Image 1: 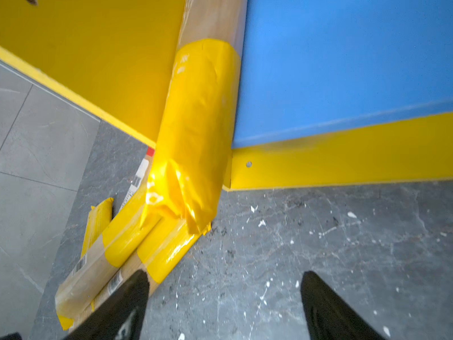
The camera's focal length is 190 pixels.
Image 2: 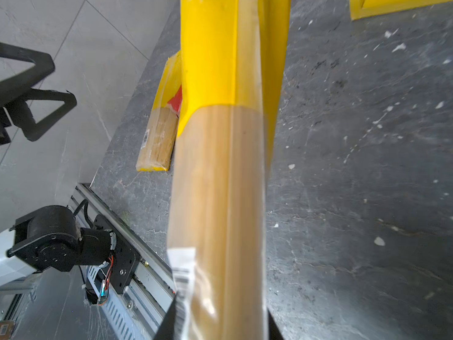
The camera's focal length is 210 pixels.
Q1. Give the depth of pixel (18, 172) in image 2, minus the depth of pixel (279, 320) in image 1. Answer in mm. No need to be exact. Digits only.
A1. 292

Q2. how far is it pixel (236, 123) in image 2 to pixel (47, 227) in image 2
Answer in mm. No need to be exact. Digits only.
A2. 374

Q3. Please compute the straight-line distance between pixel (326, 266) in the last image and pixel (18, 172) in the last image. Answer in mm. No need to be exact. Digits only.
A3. 723

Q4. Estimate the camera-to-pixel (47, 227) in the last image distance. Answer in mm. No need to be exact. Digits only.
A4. 304

